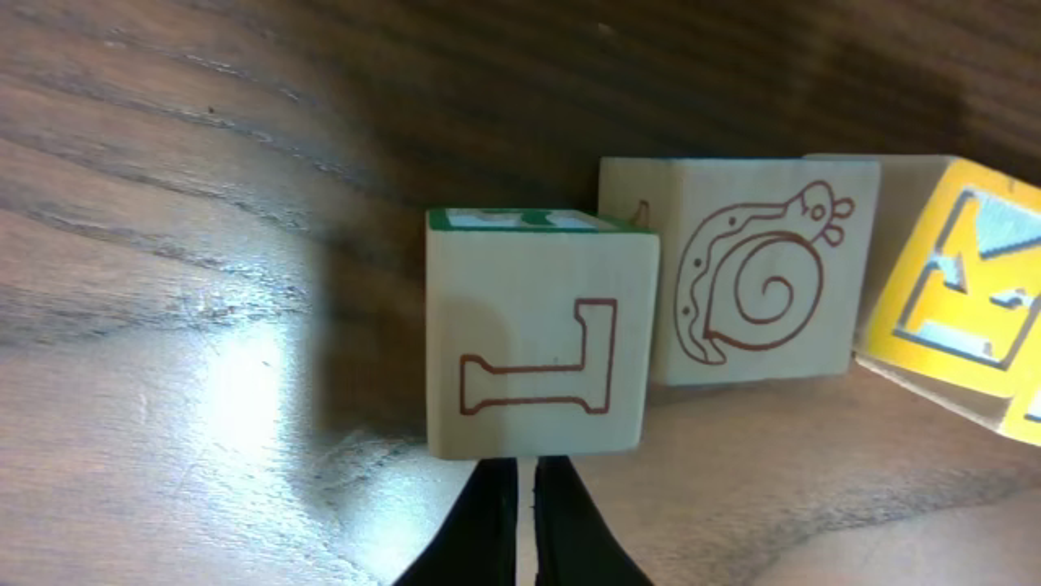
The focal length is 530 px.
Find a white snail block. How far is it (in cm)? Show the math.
Pixel: (760, 222)
Edge pixels: (737, 380), (739, 160)
Apparent size = √((739 - 737)² + (380 - 160)²) = 220 px
Actual size ≈ 2.9 cm
Distance from the camera = focal length × actual size / apparent size = 530 × 2.9 / 220 = 7.0 cm
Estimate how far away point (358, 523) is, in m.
0.10
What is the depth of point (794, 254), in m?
0.07
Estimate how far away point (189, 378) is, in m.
0.09
